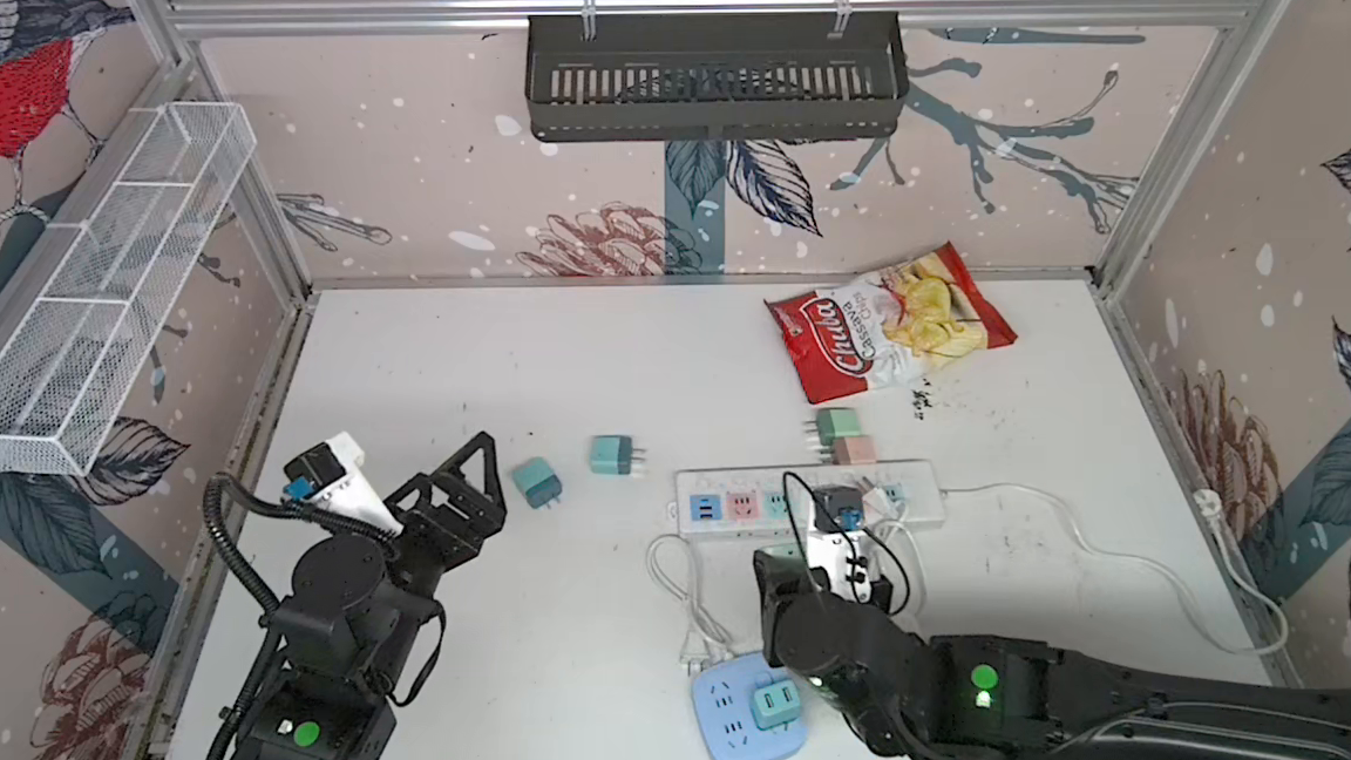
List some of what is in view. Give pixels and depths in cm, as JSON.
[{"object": "red cassava chips bag", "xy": [896, 323], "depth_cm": 110.5}]
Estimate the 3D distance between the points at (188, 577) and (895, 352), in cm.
90.4
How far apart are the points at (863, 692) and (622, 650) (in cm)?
41.0
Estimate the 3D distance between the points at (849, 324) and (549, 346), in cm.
40.7
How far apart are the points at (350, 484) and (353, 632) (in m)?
0.136
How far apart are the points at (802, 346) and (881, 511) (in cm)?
26.1
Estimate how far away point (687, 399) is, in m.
1.110
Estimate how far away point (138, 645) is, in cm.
91.8
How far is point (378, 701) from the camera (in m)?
0.566
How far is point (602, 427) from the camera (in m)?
1.084
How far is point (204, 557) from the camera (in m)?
1.025
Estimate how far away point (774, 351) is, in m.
1.157
